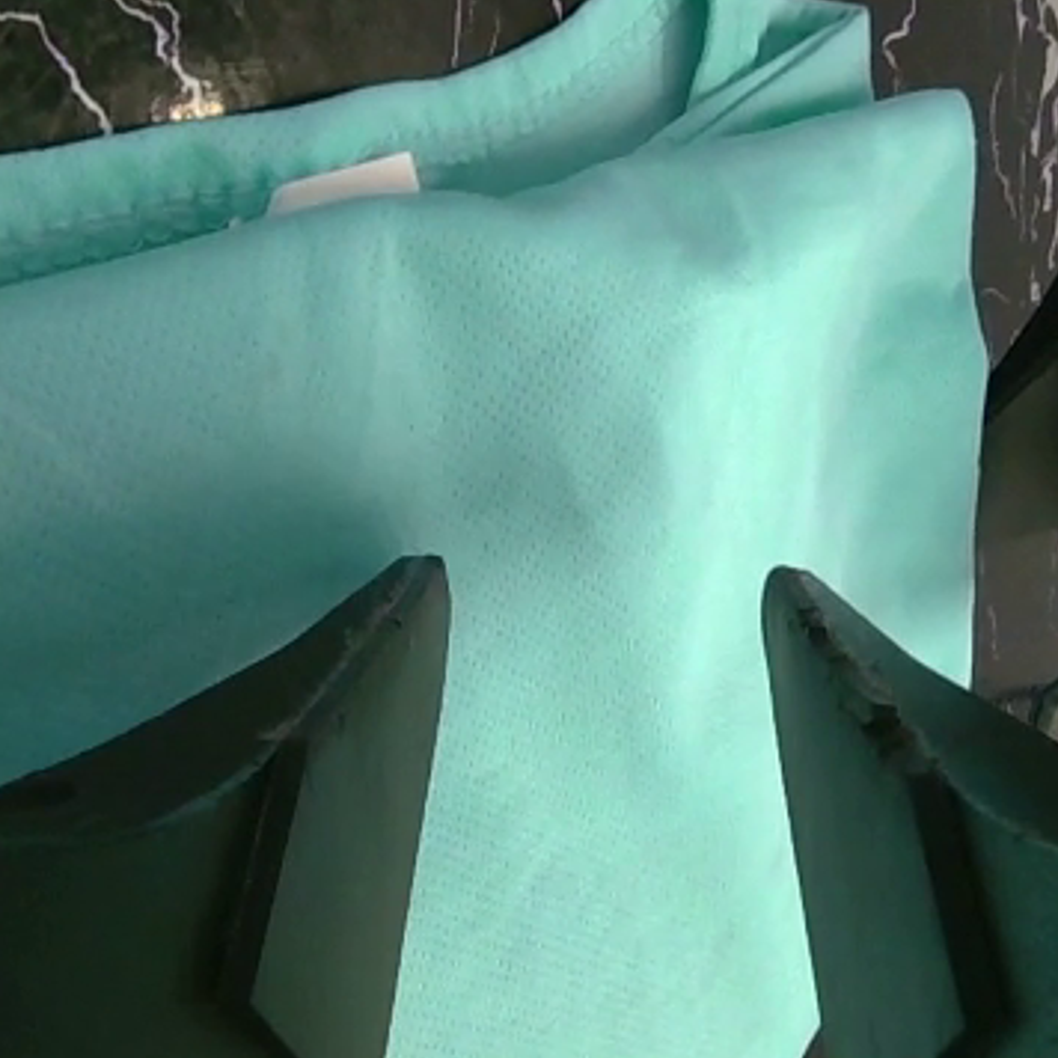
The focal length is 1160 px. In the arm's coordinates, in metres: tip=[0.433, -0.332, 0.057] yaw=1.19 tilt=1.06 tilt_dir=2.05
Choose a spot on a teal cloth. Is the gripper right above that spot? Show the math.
Teal cloth: pixel (37, 435)
Going straight down, the gripper lands at: (518, 576)
Offset right in the image ≈ -0.059 m
Offset up in the image ≈ 0.024 m
Image right, in the arm's axes = (cos(yaw), sin(yaw)) = (cos(1.19), sin(1.19)) = (0.372, 0.928)
Image up, in the arm's axes = (-sin(yaw), cos(yaw)) = (-0.928, 0.372)
Move = offset right × image right + offset up × image up = -0.059 × (0.372, 0.928) + 0.024 × (-0.928, 0.372) = (-0.044, -0.046) m
Goal = tip + move = (0.433, -0.332) + (-0.044, -0.046) = (0.389, -0.378) m
Distance to move = √((-0.044)² + (-0.046)²) = 0.064 m
Lined up (within 0.02 m)? 0.064 ≥ 0.02, so no
